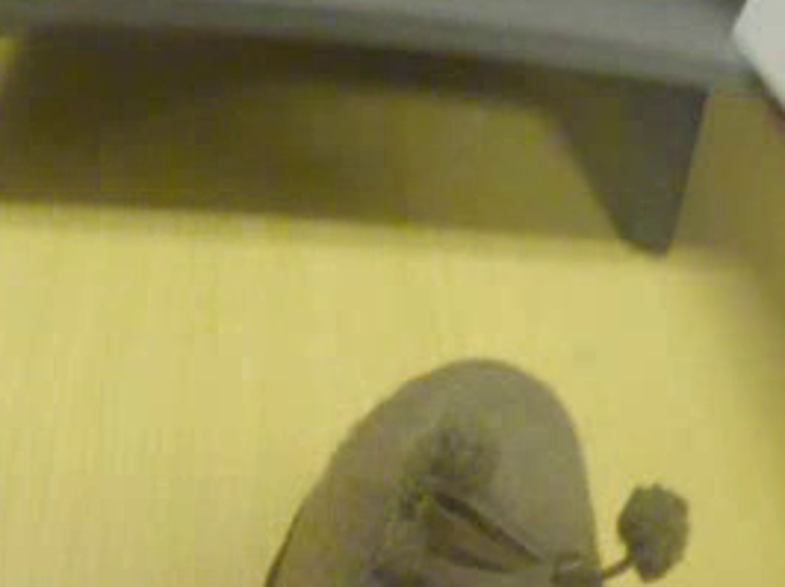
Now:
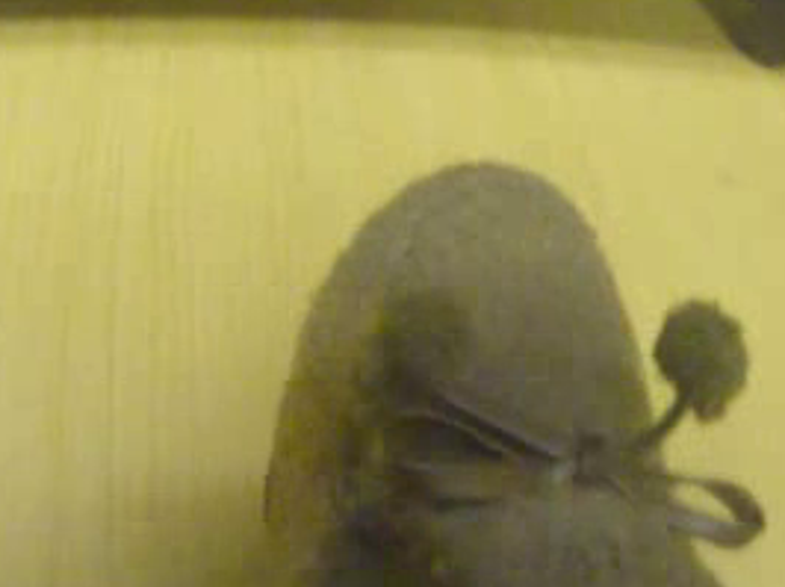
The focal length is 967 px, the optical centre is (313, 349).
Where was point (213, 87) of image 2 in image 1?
[154, 270]
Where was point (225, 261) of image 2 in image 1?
[145, 416]
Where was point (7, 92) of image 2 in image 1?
out of view
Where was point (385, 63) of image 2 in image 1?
[299, 253]
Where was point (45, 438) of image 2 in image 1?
out of view
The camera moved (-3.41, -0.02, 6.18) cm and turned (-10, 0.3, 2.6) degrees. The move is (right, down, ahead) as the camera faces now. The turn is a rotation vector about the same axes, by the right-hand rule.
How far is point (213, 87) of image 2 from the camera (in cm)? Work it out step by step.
Same point in image 1: (154, 270)
Lens distortion: too large to triangulate
Estimated depth ≈ 29.2 cm
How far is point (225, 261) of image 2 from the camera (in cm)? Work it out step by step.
Same point in image 1: (145, 416)
Lens distortion: too large to triangulate
Estimated depth ≈ 25.5 cm
